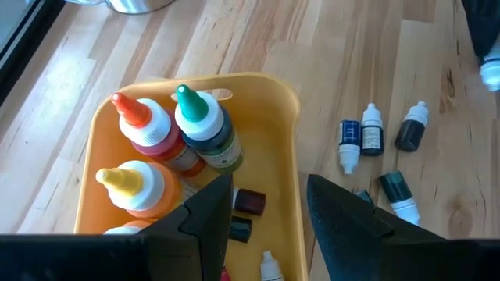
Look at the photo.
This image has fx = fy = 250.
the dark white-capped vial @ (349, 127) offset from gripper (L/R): 3.0 inches right.
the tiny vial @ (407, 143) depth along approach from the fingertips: 4.3 inches.
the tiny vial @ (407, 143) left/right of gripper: Right.
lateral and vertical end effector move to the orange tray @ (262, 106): 0.1 inches left, then 0.5 inches up.
